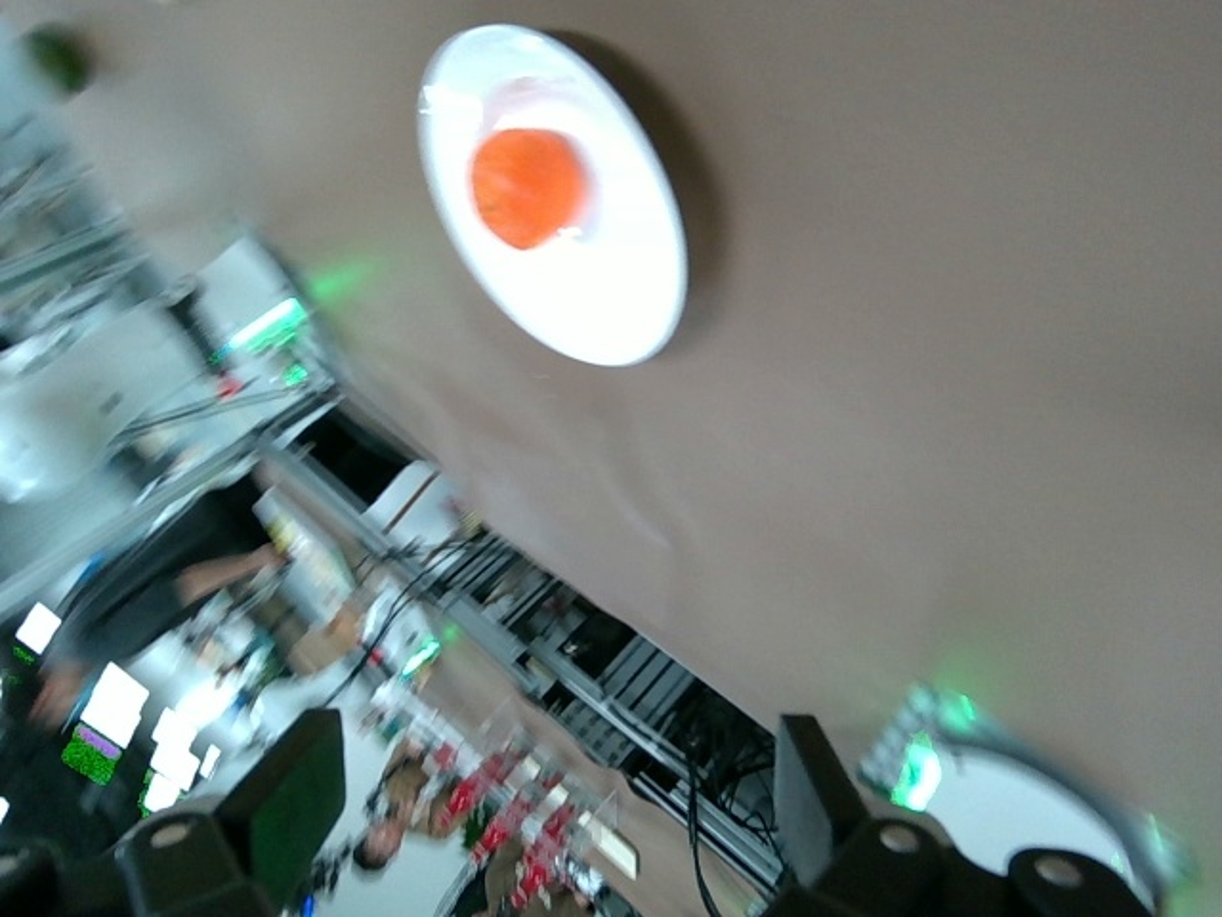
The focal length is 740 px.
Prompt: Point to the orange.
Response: x=529, y=186

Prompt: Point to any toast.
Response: This photo doesn't show any toast.

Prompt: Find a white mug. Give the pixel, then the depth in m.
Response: This image doesn't seem to have a white mug in it.

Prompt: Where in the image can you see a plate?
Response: x=615, y=291

